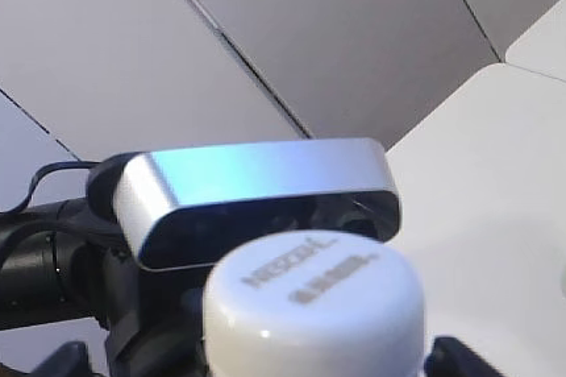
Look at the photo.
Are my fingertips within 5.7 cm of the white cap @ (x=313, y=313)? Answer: yep
